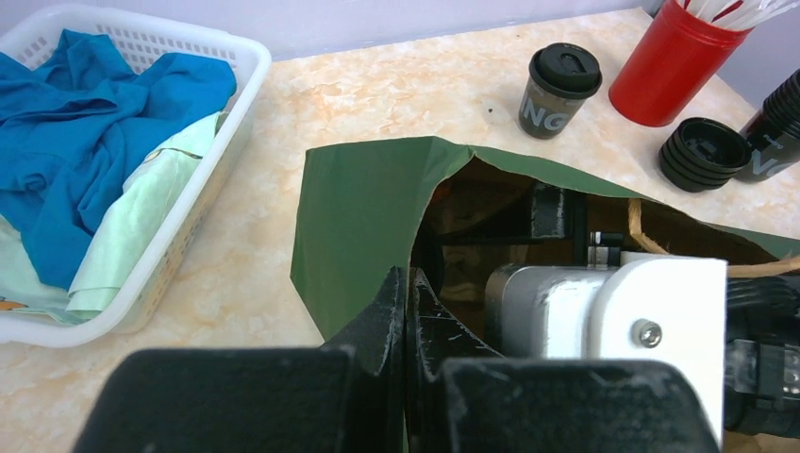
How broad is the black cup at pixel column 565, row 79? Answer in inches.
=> about 3.1 inches
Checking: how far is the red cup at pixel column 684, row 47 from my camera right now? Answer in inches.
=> about 19.9 inches
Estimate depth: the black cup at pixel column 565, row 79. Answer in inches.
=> about 18.5 inches
